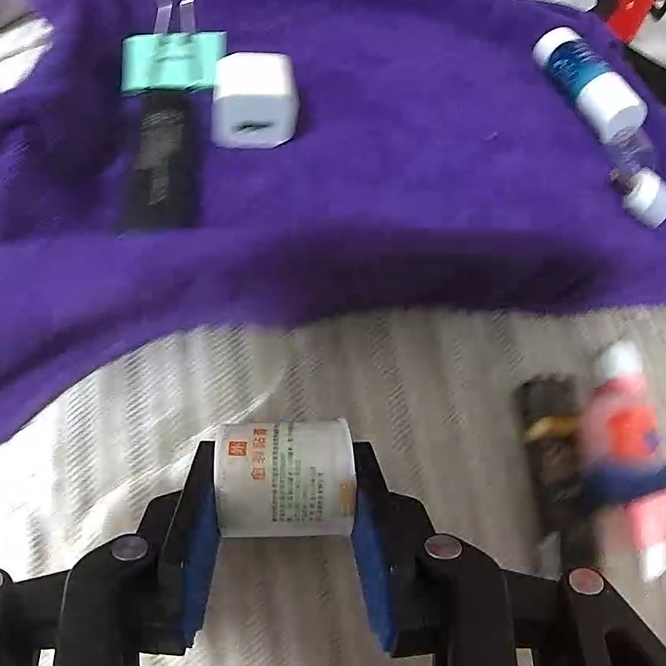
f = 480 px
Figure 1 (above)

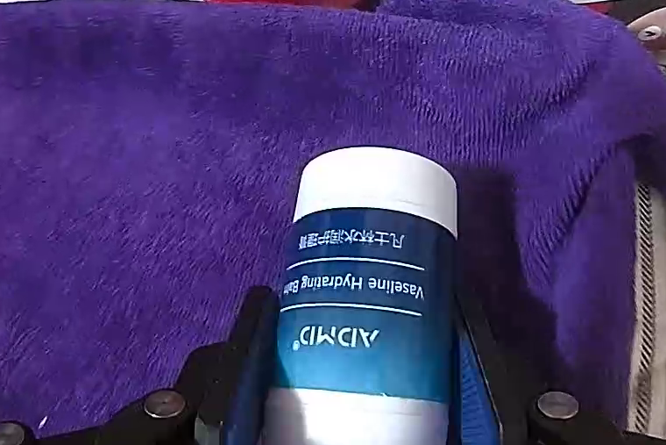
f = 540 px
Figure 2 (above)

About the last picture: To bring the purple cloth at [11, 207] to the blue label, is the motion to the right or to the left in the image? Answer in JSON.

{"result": "right"}

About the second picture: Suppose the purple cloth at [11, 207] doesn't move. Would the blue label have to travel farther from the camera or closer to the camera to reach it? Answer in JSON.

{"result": "farther"}

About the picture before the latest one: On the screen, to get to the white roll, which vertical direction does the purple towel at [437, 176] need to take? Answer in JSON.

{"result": "down"}

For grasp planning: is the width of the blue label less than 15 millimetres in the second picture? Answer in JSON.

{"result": false}

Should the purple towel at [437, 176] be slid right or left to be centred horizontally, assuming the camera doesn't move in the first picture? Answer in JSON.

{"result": "left"}

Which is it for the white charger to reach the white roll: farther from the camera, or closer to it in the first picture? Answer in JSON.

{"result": "closer"}

